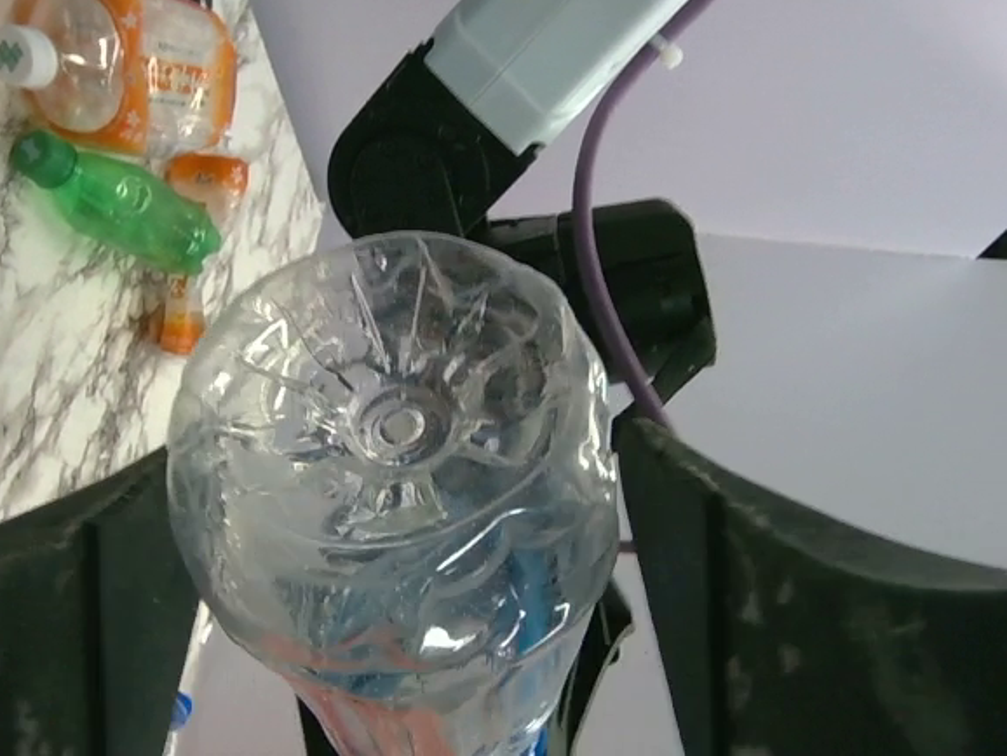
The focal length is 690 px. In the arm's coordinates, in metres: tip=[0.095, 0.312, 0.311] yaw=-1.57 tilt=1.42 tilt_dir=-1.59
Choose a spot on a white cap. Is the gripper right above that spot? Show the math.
White cap: pixel (21, 54)
Where the gripper would land: left of the picture
Gap right in the picture ≈ 0.221 m
Gap up in the picture ≈ -0.044 m
Picture right, in the arm's axes = (cos(yaw), sin(yaw)) = (cos(-1.57), sin(-1.57)) = (0.001, -1.000)
Picture up, in the arm's axes = (-sin(yaw), cos(yaw)) = (1.000, 0.001)
Move = gap right · picture right + gap up · picture up = 0.221 · (0.001, -1.000) + (-0.044) · (1.000, 0.001) = (-0.044, -0.221) m
Target = tip + move = (0.095, 0.312) + (-0.044, -0.221) = (0.051, 0.091) m
Distance to move = √((-0.044)² + (-0.221)²) = 0.225 m
Lined up (within 0.02 m)? 0.225 ≥ 0.02, so no
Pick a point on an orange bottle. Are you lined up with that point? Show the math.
Orange bottle: pixel (126, 67)
Where the gripper would land: left of the picture
Gap right in the picture ≈ 0.271 m
Gap up in the picture ≈ -0.077 m
Picture right, in the arm's axes = (cos(yaw), sin(yaw)) = (cos(-1.57), sin(-1.57)) = (0.001, -1.000)
Picture up, in the arm's axes = (-sin(yaw), cos(yaw)) = (1.000, 0.001)
Move = gap right · picture right + gap up · picture up = 0.271 · (0.001, -1.000) + (-0.077) · (1.000, 0.001) = (-0.077, -0.271) m
Target = tip + move = (0.095, 0.312) + (-0.077, -0.271) = (0.018, 0.041) m
Distance to move = √((-0.077)² + (-0.271)²) = 0.282 m
Lined up (within 0.02 m)? 0.282 ≥ 0.02, so no
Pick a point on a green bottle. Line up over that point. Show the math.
Green bottle: pixel (110, 199)
Where the gripper would land: left of the picture
Gap right in the picture ≈ 0.234 m
Gap up in the picture ≈ -0.148 m
Picture right, in the arm's axes = (cos(yaw), sin(yaw)) = (cos(-1.57), sin(-1.57)) = (0.001, -1.000)
Picture up, in the arm's axes = (-sin(yaw), cos(yaw)) = (1.000, 0.001)
Move = gap right · picture right + gap up · picture up = 0.234 · (0.001, -1.000) + (-0.148) · (1.000, 0.001) = (-0.148, -0.234) m
Target = tip + move = (0.095, 0.312) + (-0.148, -0.234) = (-0.053, 0.078) m
Distance to move = √((-0.148)² + (-0.234)²) = 0.277 m
Already lined up (within 0.02 m)? 0.277 ≥ 0.02, so no
